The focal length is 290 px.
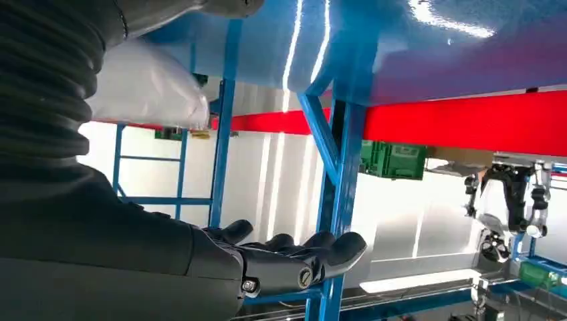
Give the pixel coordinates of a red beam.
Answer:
[467, 123]

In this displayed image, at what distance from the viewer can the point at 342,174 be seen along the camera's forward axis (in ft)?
1.370

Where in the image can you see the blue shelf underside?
(414, 47)

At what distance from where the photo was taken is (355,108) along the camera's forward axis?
0.407 m

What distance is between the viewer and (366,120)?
0.418 meters
